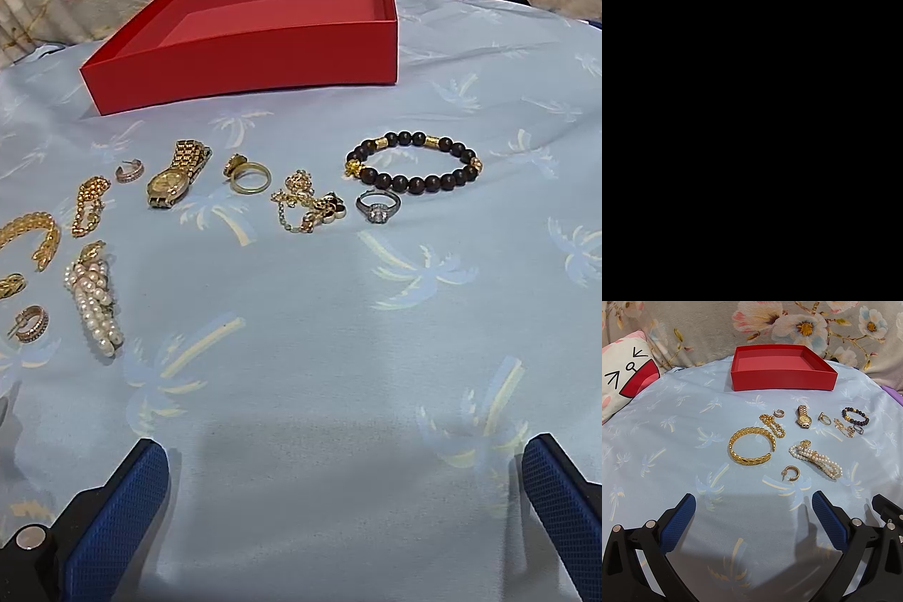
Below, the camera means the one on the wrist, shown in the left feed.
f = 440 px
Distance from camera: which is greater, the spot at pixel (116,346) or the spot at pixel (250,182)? I'd go with the spot at pixel (250,182).
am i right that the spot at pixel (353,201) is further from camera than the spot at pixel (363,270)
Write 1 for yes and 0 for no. 1
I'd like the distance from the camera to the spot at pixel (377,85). Roughly 288 mm from the viewpoint.
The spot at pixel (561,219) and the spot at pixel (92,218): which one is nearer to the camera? The spot at pixel (561,219) is closer to the camera.
